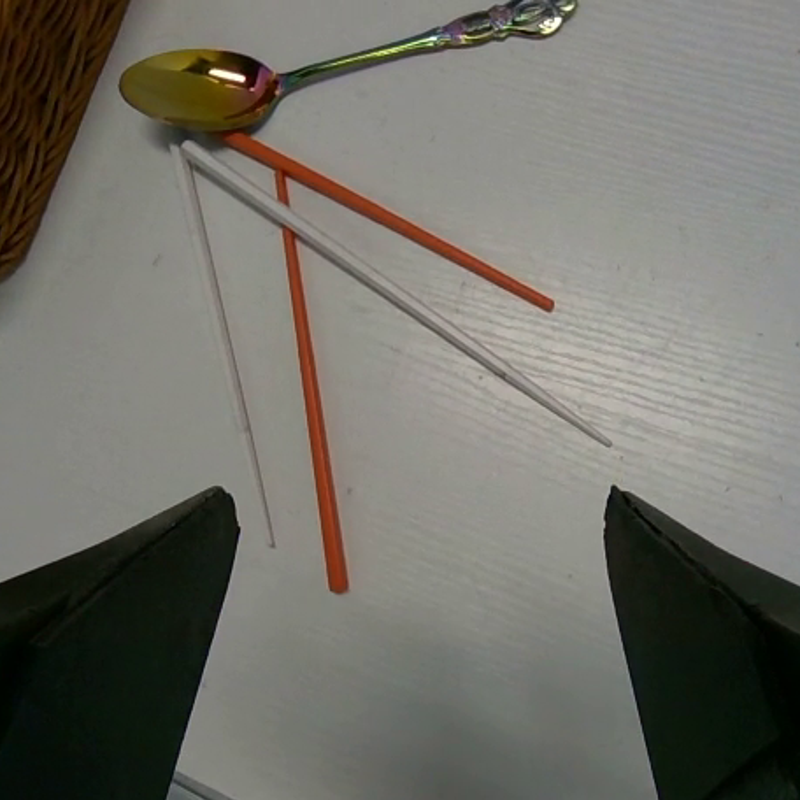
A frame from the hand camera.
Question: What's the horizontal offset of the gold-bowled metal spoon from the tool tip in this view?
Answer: 10.8 centimeters to the left

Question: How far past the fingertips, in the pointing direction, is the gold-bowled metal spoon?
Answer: 22.5 centimeters

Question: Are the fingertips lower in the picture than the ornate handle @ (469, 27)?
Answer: yes

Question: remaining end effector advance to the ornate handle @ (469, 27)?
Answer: 25.2 centimeters

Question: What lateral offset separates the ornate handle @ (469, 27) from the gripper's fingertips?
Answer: 1.4 centimeters to the right

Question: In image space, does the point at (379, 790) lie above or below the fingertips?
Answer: below

